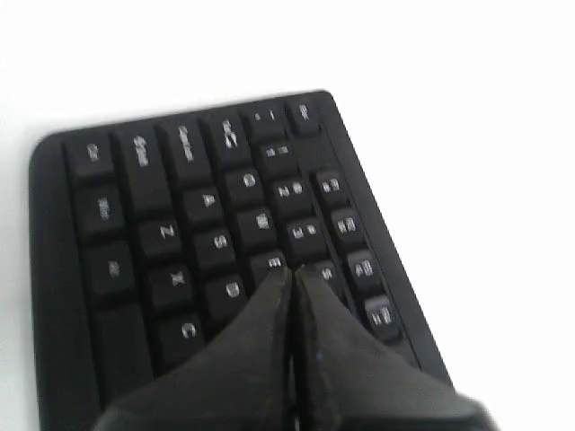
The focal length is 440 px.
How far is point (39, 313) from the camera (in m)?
0.162
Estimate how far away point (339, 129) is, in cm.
21.2
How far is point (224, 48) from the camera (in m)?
0.240
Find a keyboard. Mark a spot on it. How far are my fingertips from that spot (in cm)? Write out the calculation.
Where the fingertips would meet: at (292, 321), depth ≈ 12.0 cm
Keyboard: at (164, 215), depth ≈ 18.0 cm
Forward = object depth - fingertip depth = 18.0 - 12.0 = 6.0 cm
Right of the fingertips ≈ -5.1 cm
Down from the fingertips ≈ -2.6 cm
Distance = sqrt(forward^2 + right^2 + down^2) = sqrt(6.0^2 + (-5.1)^2 + (-2.6)^2) = 8.3 cm
